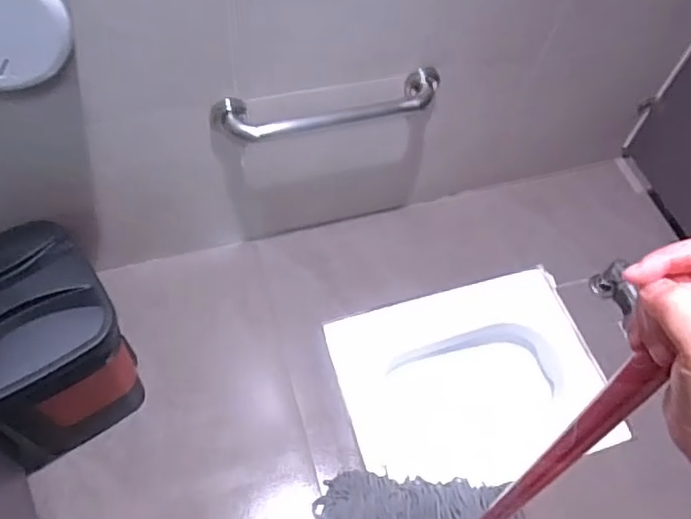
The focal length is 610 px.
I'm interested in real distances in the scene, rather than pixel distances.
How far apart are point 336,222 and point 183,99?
0.45 m

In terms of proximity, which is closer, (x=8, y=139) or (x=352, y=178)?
(x=8, y=139)

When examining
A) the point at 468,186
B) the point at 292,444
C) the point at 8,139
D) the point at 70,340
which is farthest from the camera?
the point at 468,186

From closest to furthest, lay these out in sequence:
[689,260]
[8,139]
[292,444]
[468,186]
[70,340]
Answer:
[689,260] → [70,340] → [8,139] → [292,444] → [468,186]

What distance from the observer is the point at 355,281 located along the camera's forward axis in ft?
4.75

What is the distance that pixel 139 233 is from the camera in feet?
4.10

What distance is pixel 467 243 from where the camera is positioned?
1.54 m

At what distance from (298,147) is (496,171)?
54.9cm

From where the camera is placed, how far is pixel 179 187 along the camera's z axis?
4.088 ft

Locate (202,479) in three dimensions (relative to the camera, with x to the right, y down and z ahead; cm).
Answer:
(-26.9, 41.3, 115.1)

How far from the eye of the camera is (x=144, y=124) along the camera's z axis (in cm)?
115.1

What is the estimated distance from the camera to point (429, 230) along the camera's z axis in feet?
4.94

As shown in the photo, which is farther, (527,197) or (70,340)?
(527,197)

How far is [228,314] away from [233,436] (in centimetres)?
27.1

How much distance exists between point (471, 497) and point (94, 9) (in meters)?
1.08

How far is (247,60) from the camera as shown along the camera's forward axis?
1.19 m

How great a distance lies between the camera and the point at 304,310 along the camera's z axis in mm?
1421

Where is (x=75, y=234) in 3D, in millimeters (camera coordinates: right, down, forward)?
(-531, -49, 1196)

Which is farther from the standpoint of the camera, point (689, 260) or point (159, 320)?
point (159, 320)

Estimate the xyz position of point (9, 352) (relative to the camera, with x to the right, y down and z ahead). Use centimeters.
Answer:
(-48.0, 13.3, 87.1)

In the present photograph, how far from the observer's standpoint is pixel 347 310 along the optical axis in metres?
1.44

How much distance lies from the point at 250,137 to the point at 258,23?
24.6 centimetres

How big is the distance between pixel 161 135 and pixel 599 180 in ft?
3.56
